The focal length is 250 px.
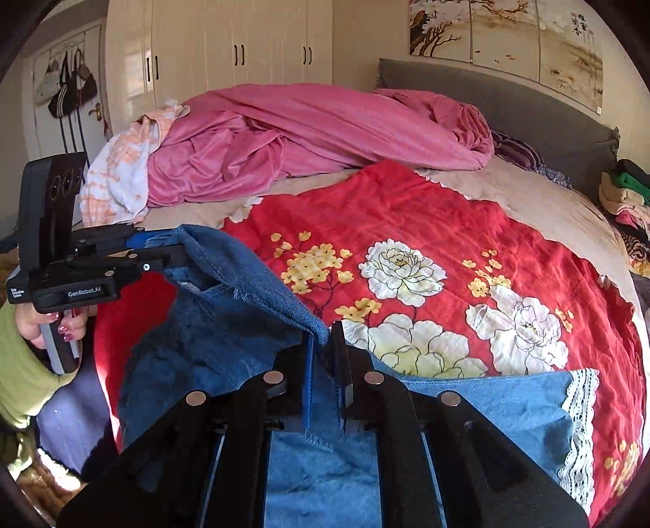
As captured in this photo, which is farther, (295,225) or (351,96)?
(351,96)

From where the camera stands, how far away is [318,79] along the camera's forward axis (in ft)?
7.198

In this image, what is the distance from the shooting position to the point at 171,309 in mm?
239

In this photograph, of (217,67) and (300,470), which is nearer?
(300,470)

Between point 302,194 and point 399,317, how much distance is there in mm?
337

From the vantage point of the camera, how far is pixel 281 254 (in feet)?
1.112

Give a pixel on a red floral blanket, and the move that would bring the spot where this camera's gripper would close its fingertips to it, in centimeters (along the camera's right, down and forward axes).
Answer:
(426, 226), offset (18.3, -10.8, 28.3)

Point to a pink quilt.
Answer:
[304, 134]

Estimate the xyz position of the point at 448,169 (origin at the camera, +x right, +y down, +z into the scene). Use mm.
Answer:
(443, -343, 750)

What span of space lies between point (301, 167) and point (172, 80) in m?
1.815

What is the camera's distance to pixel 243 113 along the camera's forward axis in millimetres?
557

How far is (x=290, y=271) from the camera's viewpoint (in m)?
0.320

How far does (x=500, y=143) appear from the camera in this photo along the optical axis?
3.855 ft

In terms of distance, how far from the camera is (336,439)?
148 millimetres

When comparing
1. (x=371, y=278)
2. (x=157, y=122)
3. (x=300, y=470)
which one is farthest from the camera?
(x=157, y=122)

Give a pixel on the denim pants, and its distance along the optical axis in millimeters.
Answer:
(228, 338), 209 millimeters

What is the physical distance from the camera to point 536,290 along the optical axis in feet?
0.923

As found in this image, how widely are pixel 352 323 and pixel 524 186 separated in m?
1.049

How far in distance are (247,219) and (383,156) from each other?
17.43 inches

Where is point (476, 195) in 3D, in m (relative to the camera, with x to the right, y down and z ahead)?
(0.444, -0.208, 0.601)
